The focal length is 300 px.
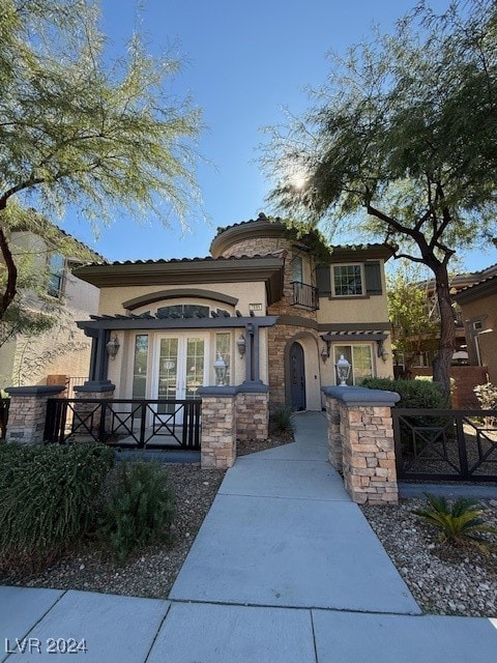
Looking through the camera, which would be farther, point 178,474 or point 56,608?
point 178,474

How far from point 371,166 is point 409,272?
11.4 m

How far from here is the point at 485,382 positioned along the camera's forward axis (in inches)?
424

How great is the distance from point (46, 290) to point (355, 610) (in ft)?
31.6

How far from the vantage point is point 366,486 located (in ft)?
12.7

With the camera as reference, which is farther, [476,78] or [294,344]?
[294,344]

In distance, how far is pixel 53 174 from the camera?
498cm

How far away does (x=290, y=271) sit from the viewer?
451 inches

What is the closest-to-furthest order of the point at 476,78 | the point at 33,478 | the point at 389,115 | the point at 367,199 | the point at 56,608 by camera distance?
the point at 56,608, the point at 33,478, the point at 476,78, the point at 389,115, the point at 367,199

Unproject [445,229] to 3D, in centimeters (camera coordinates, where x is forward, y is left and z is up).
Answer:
(888, -576, 298)

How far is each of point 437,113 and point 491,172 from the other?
1527mm

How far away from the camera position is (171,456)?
536cm

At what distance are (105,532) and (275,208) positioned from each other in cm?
850

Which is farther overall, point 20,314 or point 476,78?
point 20,314

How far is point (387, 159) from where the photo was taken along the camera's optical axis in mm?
6152

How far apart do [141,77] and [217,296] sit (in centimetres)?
454

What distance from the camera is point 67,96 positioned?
446 centimetres

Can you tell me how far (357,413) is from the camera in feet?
13.1

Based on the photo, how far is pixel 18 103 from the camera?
4.33 metres

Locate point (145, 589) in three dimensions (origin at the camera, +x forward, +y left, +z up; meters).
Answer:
(2.48, 0.84, -2.11)

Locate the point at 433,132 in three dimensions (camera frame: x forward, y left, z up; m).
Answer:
(5.49, -3.34, 3.60)

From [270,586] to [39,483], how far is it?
2290 millimetres

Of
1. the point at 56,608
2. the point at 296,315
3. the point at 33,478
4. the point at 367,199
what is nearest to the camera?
the point at 56,608
